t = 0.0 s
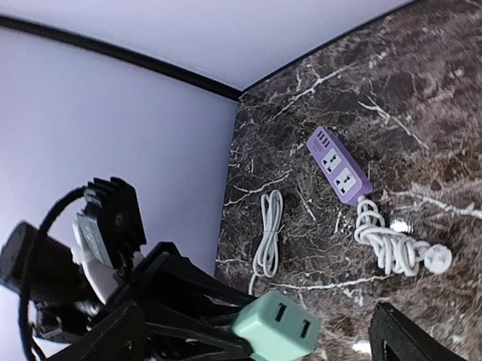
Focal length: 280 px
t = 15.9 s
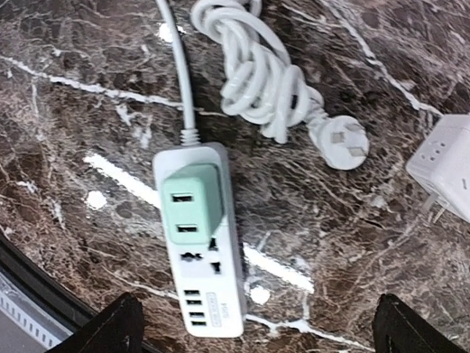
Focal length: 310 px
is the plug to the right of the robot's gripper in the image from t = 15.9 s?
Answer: Yes
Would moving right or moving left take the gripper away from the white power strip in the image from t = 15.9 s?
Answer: Right
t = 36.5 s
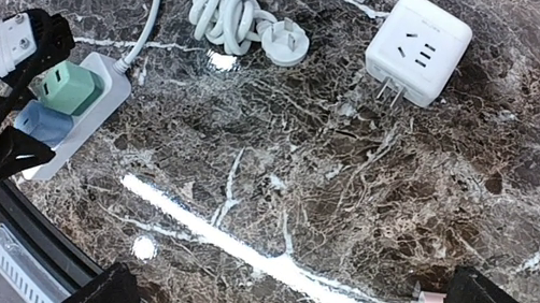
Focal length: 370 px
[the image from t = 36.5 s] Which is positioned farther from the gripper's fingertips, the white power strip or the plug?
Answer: The white power strip
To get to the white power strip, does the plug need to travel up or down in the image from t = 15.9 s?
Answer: Down
